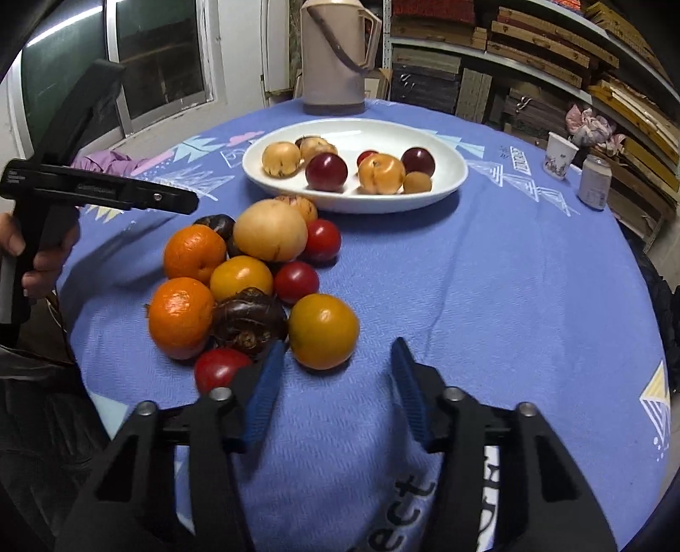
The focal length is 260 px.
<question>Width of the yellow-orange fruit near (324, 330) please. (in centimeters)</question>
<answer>3.5 cm</answer>
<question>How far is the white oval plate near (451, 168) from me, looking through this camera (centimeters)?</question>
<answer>26.5 cm</answer>
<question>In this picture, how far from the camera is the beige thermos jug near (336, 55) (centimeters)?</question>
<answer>41.1 cm</answer>
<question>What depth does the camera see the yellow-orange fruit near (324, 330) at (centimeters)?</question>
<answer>11.9 cm</answer>
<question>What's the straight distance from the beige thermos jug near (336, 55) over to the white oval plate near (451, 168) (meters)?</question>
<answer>0.407 m</answer>
